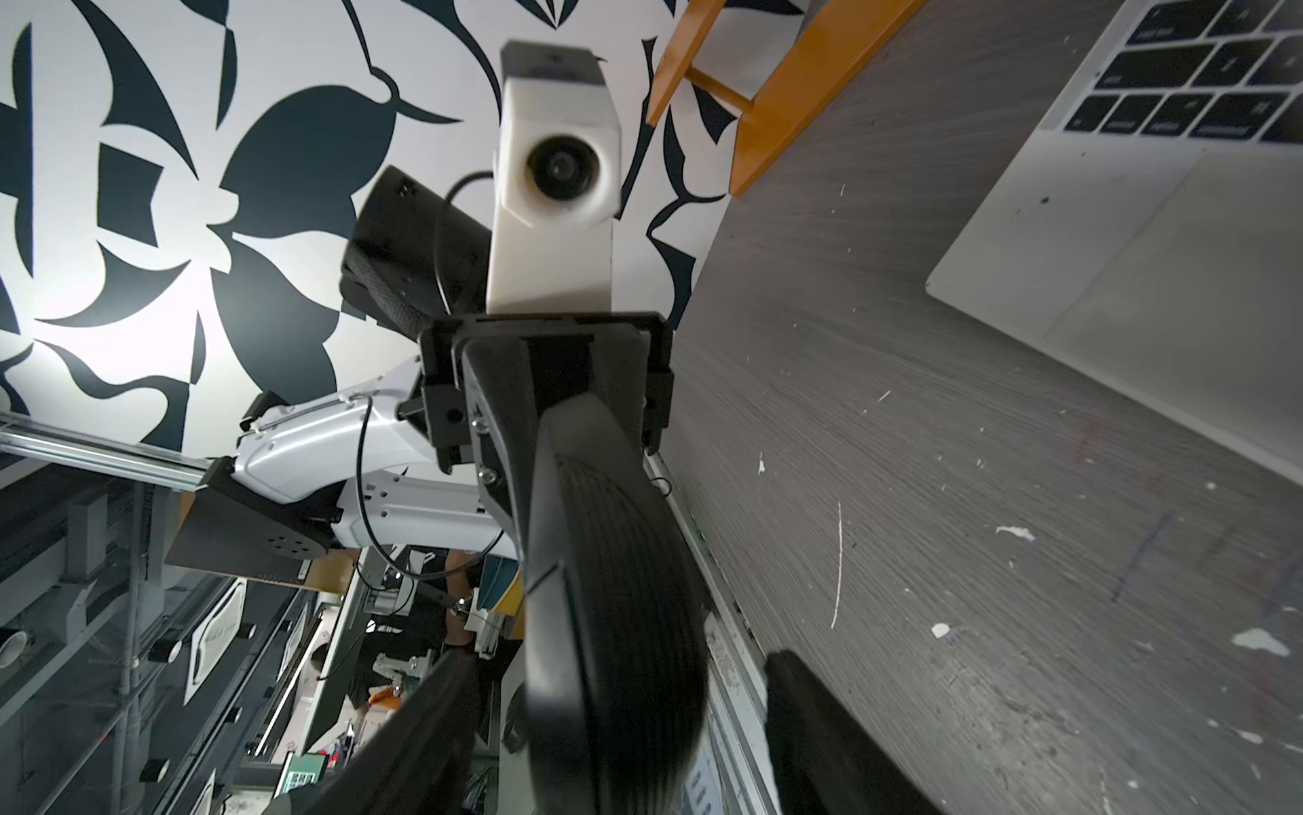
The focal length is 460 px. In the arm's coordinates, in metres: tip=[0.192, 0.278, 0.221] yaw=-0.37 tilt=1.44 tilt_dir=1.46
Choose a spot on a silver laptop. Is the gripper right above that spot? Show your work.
Silver laptop: pixel (1128, 250)
Spot straight below the gripper: (1161, 787)
Error right in the image: about 0.114 m, after correcting for the viewing angle (in raw pixels, the point is left of the landing spot)
Error up in the image: about 0.162 m
Image right, in the arm's axes = (cos(yaw), sin(yaw)) = (cos(-0.37), sin(-0.37)) = (0.932, -0.362)
Image up, in the arm's axes = (-sin(yaw), cos(yaw)) = (0.362, 0.932)
Move = error right * image right + error up * image up = 0.114 * (0.932, -0.362) + 0.162 * (0.362, 0.932) = (0.165, 0.110) m
Target = tip + move = (0.192, 0.278) + (0.165, 0.110) = (0.357, 0.388) m
Length of the move = sqrt(0.165^2 + 0.110^2) = 0.198 m
Lined up (within 0.02 m)? 0.198 >= 0.02, so no
